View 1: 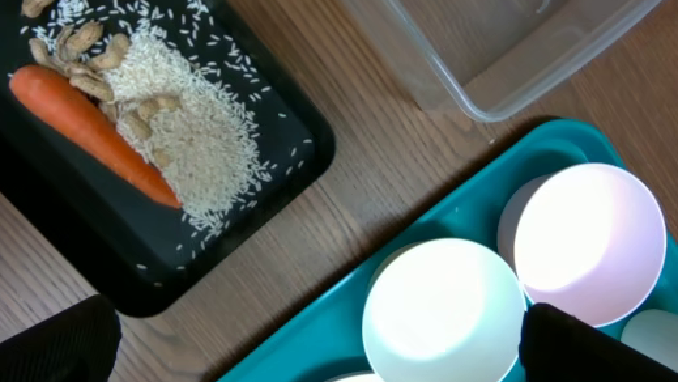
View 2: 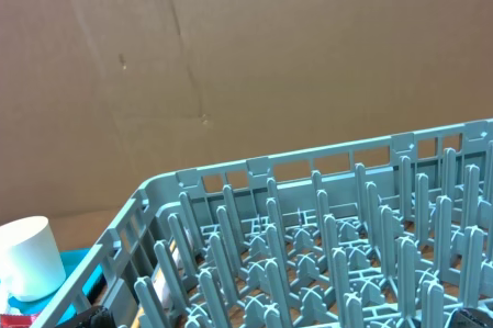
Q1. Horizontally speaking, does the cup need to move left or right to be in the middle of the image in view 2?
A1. right

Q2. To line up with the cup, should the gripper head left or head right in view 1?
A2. right

